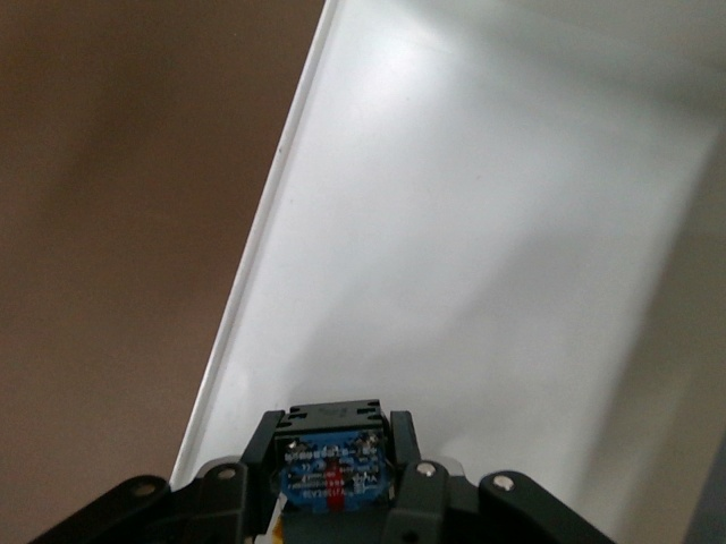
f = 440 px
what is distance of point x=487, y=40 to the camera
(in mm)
I'd estimate 161 mm.
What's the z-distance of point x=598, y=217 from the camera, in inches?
6.4 in, roughly.
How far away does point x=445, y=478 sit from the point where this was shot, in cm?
It's 11.2 cm away.
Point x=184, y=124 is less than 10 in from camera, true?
yes
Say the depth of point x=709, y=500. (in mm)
Point x=709, y=500 sits about 125 mm away.
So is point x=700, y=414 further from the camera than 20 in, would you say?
no
